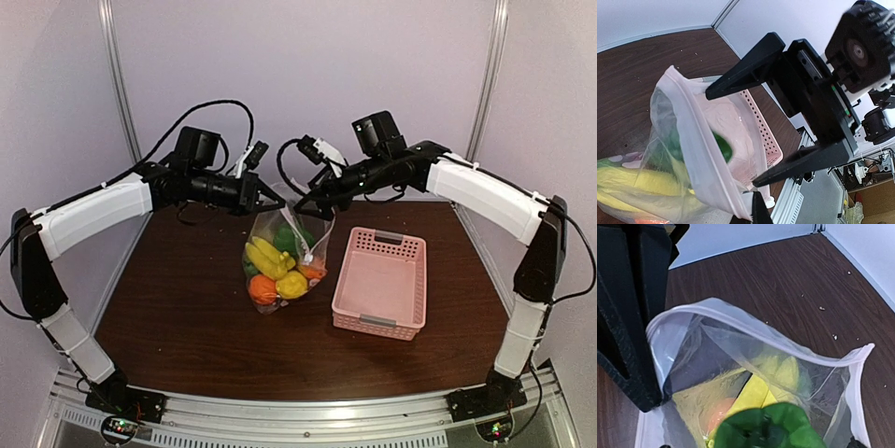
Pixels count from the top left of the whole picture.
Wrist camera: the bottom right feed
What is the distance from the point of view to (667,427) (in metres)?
0.093

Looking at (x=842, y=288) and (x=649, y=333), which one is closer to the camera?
(x=649, y=333)

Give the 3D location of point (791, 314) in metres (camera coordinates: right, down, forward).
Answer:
(0.095, -0.045, 0.476)

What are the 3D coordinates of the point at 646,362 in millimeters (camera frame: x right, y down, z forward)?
(-39, 10, 85)

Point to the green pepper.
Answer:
[769, 445]

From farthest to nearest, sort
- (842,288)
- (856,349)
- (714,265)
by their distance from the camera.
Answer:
1. (714,265)
2. (842,288)
3. (856,349)

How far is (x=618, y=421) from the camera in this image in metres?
0.373

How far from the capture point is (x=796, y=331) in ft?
1.486

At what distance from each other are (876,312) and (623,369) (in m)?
0.510

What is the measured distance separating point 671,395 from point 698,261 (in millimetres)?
578

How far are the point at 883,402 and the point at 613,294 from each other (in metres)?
0.421

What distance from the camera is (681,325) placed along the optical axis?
89mm

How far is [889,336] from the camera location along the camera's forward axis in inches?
16.66

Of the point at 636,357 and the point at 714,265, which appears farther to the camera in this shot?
the point at 714,265

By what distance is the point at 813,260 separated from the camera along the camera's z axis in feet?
1.883

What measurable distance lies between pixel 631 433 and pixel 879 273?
65.6 cm

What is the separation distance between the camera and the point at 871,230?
480 mm

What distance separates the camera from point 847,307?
0.475 metres
